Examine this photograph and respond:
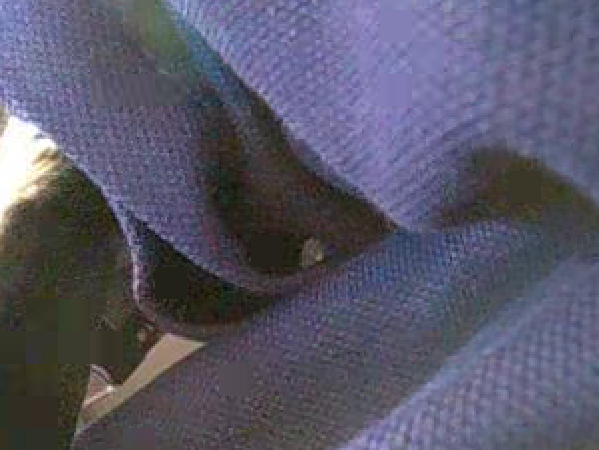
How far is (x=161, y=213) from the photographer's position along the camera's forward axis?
0.077 meters

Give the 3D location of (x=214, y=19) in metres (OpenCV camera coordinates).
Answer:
(-0.007, -0.017, 0.066)

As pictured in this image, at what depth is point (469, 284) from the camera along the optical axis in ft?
0.229

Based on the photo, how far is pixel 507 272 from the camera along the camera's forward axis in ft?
0.221

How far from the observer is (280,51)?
6.1 cm

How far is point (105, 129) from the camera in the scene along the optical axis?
71mm

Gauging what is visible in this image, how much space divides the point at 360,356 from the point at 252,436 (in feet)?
0.046

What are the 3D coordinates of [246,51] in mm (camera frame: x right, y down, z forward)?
(-4, -14, 64)

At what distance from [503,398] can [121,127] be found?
40 mm

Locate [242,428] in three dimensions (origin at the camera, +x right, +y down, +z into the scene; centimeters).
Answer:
(-0.6, 2.0, 8.1)

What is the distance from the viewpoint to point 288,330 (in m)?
0.081

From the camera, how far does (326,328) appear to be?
7.9 cm

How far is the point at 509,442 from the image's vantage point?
0.058 meters

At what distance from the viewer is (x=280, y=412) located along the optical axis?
80 mm
